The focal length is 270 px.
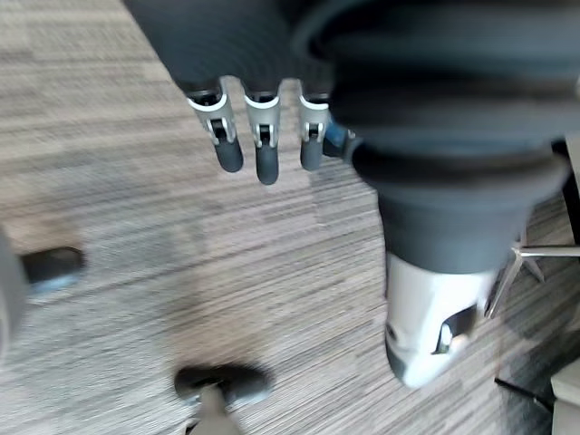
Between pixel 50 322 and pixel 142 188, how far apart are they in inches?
10.59

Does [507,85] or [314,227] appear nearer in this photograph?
[507,85]

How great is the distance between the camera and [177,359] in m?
0.522

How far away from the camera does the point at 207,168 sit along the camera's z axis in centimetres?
57.6

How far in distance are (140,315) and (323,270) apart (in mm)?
387

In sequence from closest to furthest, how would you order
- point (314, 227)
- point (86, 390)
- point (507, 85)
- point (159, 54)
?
point (507, 85), point (159, 54), point (86, 390), point (314, 227)

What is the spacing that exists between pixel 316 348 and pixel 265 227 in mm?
307

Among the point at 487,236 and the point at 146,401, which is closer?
the point at 487,236

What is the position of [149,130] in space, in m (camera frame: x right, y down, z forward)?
(-0.293, -0.188, 0.539)

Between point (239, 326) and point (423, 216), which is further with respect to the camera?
point (239, 326)

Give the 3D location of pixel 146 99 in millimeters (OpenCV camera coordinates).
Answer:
(-301, -250, 543)

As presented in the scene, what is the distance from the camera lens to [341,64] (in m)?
0.054

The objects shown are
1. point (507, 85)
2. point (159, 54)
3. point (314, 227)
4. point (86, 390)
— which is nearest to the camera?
point (507, 85)

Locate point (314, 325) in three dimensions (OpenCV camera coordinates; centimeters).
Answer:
(3.8, 23.4, 64.3)

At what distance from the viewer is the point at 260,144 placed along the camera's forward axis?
15.3 centimetres

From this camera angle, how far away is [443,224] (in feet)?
0.200

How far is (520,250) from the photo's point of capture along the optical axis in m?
0.851

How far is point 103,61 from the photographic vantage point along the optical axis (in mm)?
521

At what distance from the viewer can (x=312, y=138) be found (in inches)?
6.27

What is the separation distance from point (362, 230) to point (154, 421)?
1.941 ft

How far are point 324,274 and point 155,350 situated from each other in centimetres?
38.1

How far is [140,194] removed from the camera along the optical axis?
523 mm

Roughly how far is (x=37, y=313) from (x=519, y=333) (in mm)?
1289
